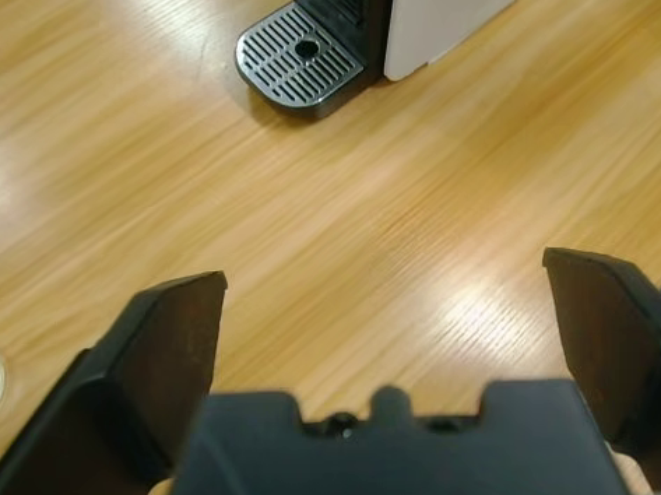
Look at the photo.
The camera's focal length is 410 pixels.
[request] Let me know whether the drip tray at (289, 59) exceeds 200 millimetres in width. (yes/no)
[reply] no
